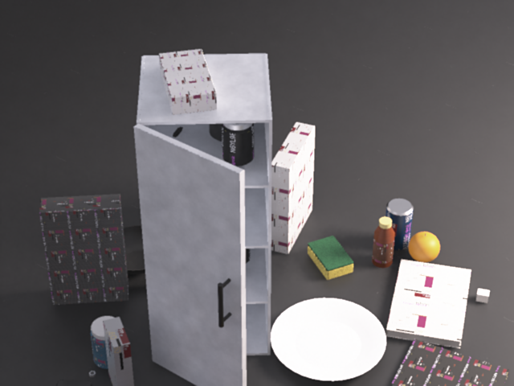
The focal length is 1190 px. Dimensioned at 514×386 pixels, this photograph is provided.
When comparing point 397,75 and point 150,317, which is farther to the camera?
point 397,75

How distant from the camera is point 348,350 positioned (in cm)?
271.0

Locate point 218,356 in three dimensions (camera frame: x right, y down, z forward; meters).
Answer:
(-0.083, 0.346, 2.517)

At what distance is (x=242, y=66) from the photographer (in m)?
2.455

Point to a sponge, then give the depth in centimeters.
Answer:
(330,257), 291.4 centimeters

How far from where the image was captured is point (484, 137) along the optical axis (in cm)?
336.8

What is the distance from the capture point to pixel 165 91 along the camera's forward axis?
2.382m

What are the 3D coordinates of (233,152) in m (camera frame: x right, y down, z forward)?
(-0.048, -0.083, 2.425)

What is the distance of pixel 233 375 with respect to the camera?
8.268ft

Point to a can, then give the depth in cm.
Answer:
[400,221], 292.2 cm

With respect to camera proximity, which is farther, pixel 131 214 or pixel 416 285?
pixel 131 214

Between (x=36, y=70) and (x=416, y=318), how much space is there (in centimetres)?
152.8

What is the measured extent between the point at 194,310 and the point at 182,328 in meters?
0.081

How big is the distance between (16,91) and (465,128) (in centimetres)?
133.3

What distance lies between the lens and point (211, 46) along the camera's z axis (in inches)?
148.05

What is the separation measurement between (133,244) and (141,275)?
107 millimetres

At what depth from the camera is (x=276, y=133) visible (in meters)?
3.388

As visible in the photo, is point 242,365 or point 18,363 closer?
point 242,365

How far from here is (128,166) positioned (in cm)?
326.6
